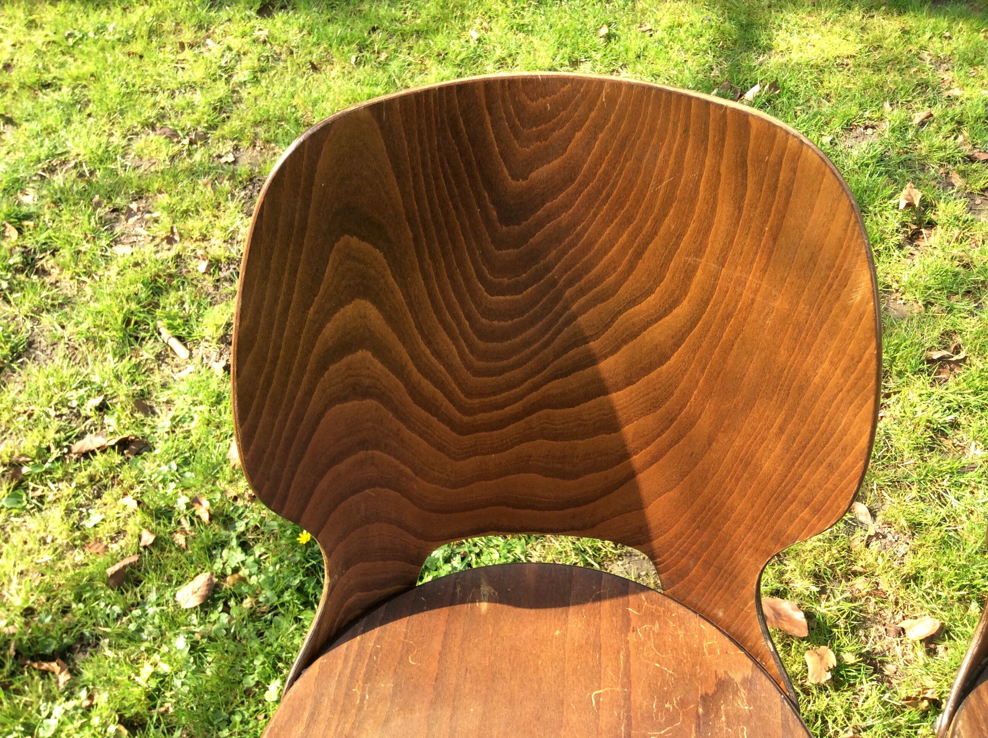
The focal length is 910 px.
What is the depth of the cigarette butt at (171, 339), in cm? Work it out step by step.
Edge pixels: (156, 322), (188, 358)
True span ≈ 7.6 cm
Apparent span = √((188 − 156)² + (358 − 322)²) = 48 px
Depth = focal length × true span ÷ apparent span = 910 × 7.6 ÷ 48 = 144.1 cm
